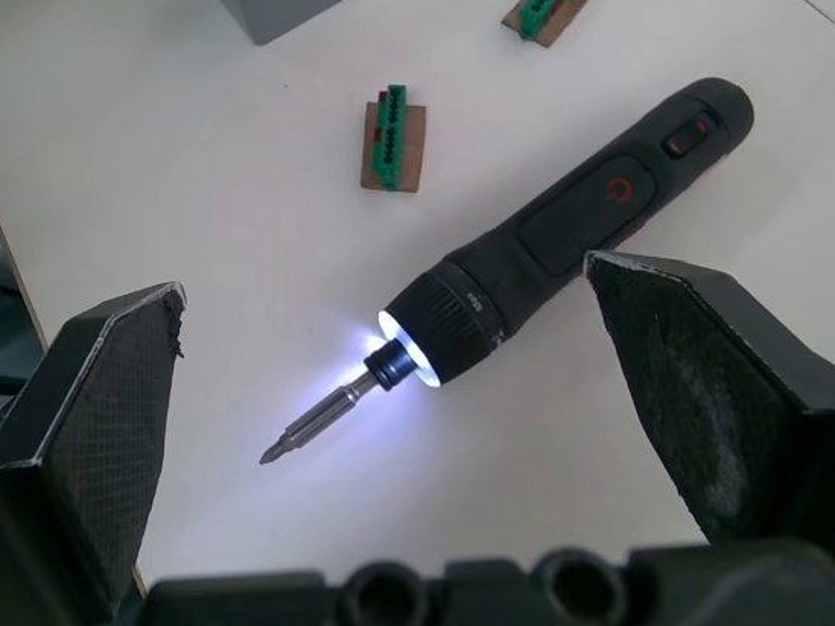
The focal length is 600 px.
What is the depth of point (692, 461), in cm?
7.5
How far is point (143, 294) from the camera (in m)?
0.100
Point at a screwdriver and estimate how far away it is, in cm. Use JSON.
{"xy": [464, 306], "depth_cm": 19.5}
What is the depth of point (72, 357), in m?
0.071
